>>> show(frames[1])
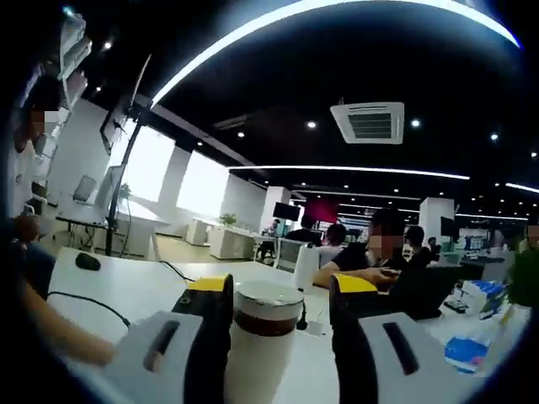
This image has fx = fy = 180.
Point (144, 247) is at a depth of 2.0m.
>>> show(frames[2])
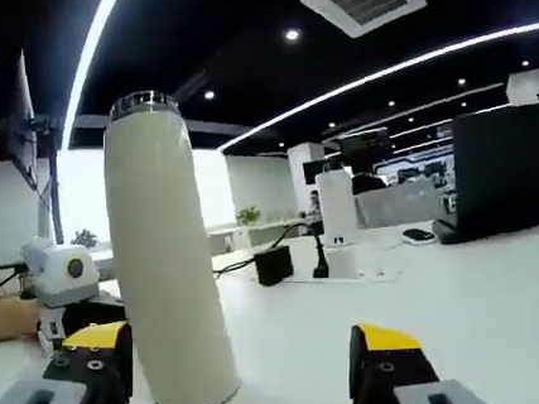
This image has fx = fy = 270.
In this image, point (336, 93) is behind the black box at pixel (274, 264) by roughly 3.6m.
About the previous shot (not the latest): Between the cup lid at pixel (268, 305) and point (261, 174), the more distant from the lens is point (261, 174).
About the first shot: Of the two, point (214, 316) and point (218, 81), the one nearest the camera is point (214, 316).
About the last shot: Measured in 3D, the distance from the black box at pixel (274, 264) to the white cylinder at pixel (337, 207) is 0.4m.
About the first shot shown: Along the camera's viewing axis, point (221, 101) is 2.9m out.
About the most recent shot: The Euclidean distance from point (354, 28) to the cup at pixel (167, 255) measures 3.0m.
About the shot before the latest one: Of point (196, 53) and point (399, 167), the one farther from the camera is point (399, 167).
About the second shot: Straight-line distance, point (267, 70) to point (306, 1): 1.7m.
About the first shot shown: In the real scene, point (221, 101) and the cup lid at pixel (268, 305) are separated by 3.5m, point to point.
